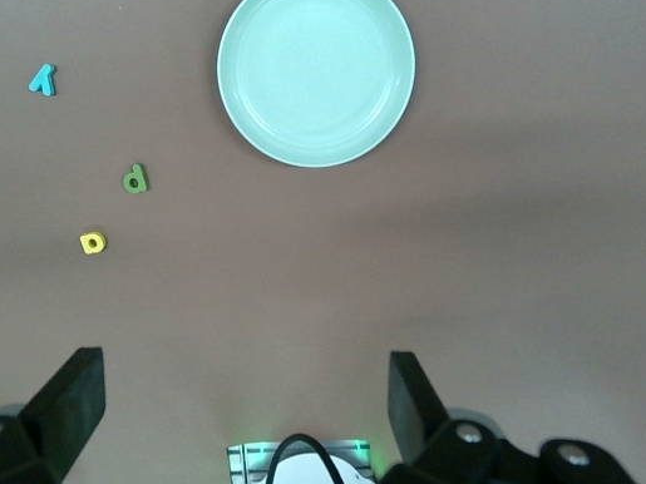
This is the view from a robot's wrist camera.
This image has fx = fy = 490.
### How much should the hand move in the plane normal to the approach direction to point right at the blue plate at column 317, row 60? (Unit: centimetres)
right: 5.1 centimetres, up: 14.8 centimetres

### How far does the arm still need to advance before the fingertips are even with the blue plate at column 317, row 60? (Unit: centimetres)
36.2 centimetres

